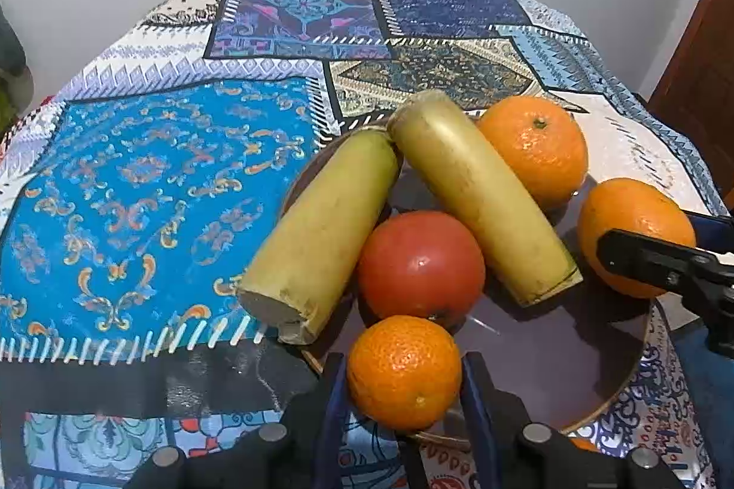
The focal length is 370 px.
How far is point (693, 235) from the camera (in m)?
0.134
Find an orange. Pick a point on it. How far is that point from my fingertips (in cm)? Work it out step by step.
Where the fingertips would meet: pixel (406, 366), depth ≈ 13.1 cm
Orange: pixel (404, 371), depth ≈ 10.1 cm
Forward = object depth - fingertip depth = 10.1 - 13.1 = -3.0 cm
Right of the fingertips ≈ -0.1 cm
Down from the fingertips ≈ -0.6 cm
Total distance = √(forward² + right² + down²) = √((-3.0)² + (-0.1)² + (-0.6)²) = 3.1 cm
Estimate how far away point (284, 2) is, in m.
0.352
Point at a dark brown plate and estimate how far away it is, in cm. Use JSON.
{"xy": [567, 353], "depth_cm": 16.1}
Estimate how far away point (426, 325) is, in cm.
11.3
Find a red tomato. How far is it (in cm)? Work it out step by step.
Location: (421, 263)
Edge pixels: (359, 259), (484, 273)
Span in the image = √((484 - 359)² + (273 - 259)²) = 126 px
True span ≈ 4.8 cm
Distance = focal length · true span / span in the image = 370 · 4.8 / 126 = 14.1 cm
